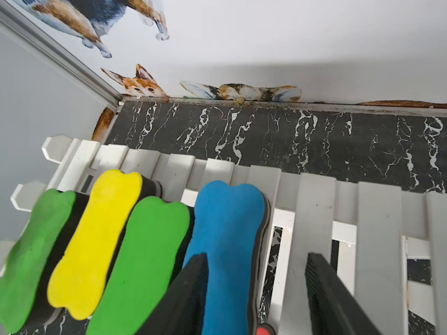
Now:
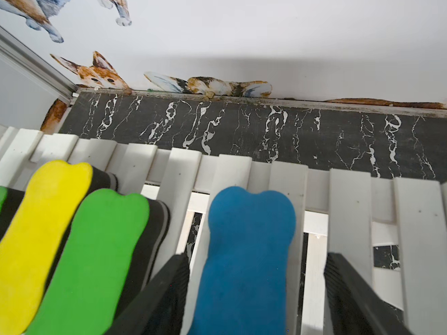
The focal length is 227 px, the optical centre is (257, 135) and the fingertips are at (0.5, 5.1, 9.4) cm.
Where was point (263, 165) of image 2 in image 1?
[292, 176]
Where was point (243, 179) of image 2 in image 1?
[273, 189]
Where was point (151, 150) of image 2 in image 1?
[190, 161]
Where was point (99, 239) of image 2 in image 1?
[148, 240]
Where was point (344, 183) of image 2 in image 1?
[373, 197]
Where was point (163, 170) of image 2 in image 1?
[200, 179]
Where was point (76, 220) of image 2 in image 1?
[130, 223]
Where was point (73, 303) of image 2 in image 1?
[128, 294]
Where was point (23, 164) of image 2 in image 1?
[85, 171]
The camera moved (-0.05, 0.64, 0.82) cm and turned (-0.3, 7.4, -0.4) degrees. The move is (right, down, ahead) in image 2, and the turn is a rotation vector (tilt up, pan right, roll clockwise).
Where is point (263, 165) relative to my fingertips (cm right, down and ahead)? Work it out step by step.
In image 1: (292, 176)
Lens distortion: small
Without the rotation = (292, 176) rotated by (0.3, -7.4, 0.4) degrees = (262, 174)
Shift in y = 174 - 165 = 9 px, too small to triangulate
Depth by eye ≈ 13.0 cm
Right of the camera = (x - centre x) · depth / focal length = (263 - 257) · 13.0 / 227 = 0.3 cm
Down from the camera = (y - centre y) · depth / focal length = (165 - 135) · 13.0 / 227 = 1.7 cm
Offset = (right, down, depth) - fingertips = (0.3, 1.7, 13.0) - (0.5, 5.1, 9.4) = (-0.2, -3.4, 3.6) cm
If I closed now, would that point be between the fingertips? no
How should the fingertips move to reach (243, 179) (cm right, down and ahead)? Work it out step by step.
In image 1: (273, 189)
Lens distortion: small
Without the rotation = (273, 189) rotated by (0.3, -7.4, 0.4) degrees = (243, 188)
Shift in y = 188 - 179 = 9 px, too small to triangulate
Depth by eye ≈ 12.7 cm
Right of the camera ≈ -0.7 cm
Down from the camera ≈ 2.3 cm
Offset = (right, down, depth) - fingertips = (-0.7, 2.3, 12.7) - (0.5, 5.1, 9.4) = (-1.2, -2.8, 3.3) cm
If I closed now, would that point be between the fingertips? no
